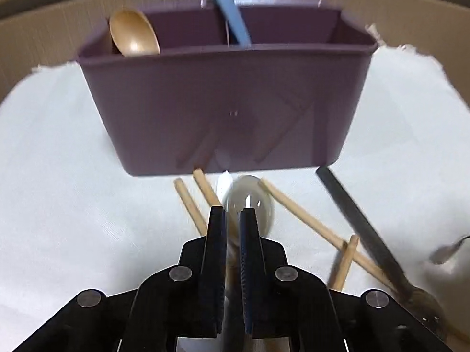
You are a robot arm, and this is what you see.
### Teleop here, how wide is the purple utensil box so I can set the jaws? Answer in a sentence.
The estimated width of the purple utensil box is 11.0cm.

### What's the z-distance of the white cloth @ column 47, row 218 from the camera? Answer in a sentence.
From where the picture was taken, the white cloth @ column 47, row 218 is about 19.0cm away.

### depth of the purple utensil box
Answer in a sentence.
From the viewpoint of this photo, the purple utensil box is 17.2cm away.

